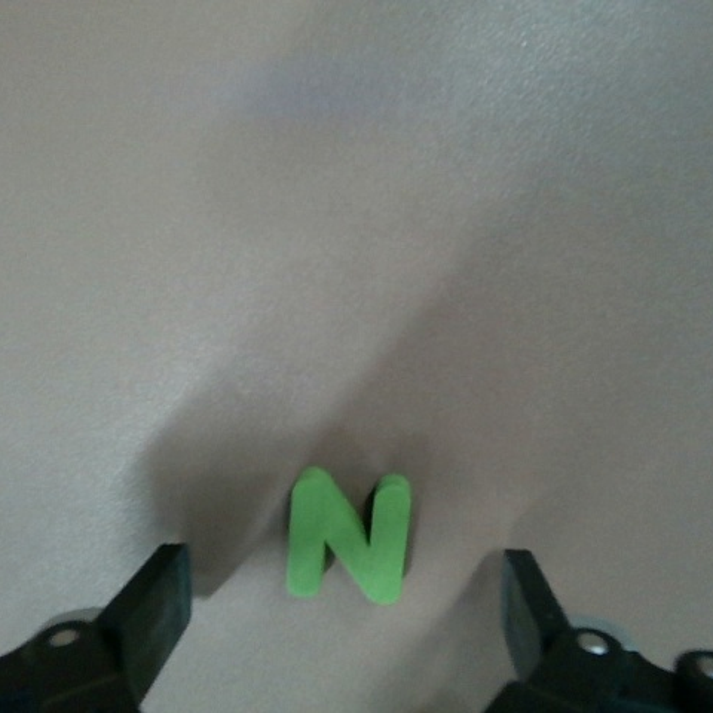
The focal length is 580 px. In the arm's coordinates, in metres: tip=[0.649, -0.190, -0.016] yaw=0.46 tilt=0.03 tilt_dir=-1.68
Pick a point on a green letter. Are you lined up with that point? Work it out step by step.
Green letter: pixel (326, 520)
Spot straight below the gripper: (345, 580)
Error right in the image ≈ -0.002 m
Error up in the image ≈ 0.025 m
Image right, in the arm's axes = (cos(yaw), sin(yaw)) = (cos(0.46), sin(0.46)) = (0.896, 0.444)
Image up, in the arm's axes = (-sin(yaw), cos(yaw)) = (-0.444, 0.896)
Move = error right · image right + error up · image up = -0.002 · (0.896, 0.444) + 0.025 · (-0.444, 0.896) = (-0.013, 0.022) m
Target = tip + move = (0.649, -0.190) + (-0.013, 0.022) = (0.636, -0.168) m
Length of the move = √((-0.013)² + 0.022²) = 0.026 m
Lined up (within 0.02 m)? 0.026 ≥ 0.02, so no
